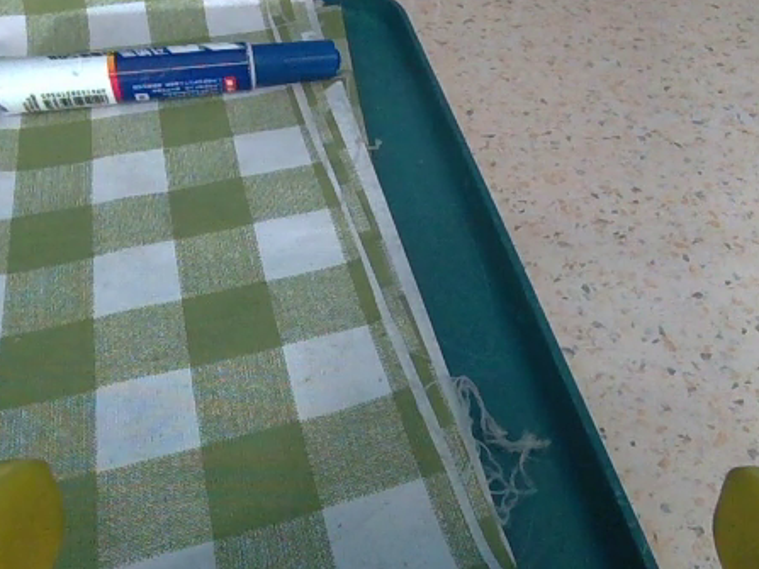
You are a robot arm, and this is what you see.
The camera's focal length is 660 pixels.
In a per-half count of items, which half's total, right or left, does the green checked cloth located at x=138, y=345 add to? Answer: left
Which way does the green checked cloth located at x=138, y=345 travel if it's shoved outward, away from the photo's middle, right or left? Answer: left
